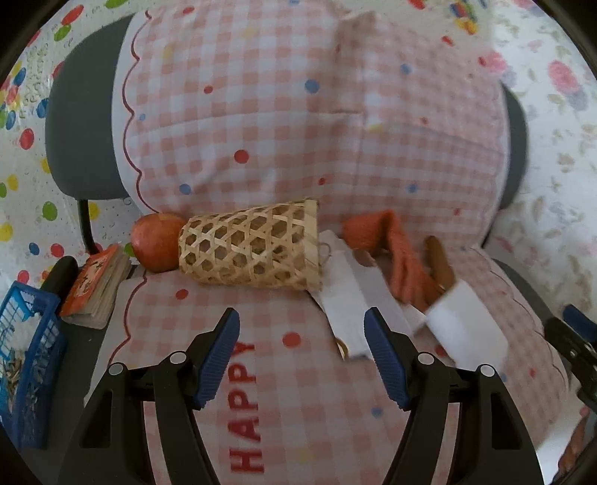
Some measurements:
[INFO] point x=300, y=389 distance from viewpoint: 148mm
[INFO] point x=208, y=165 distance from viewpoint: 214mm
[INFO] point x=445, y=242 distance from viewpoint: 342mm
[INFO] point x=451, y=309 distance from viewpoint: 169mm
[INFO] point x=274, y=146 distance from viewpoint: 209mm
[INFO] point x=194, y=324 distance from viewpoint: 190mm
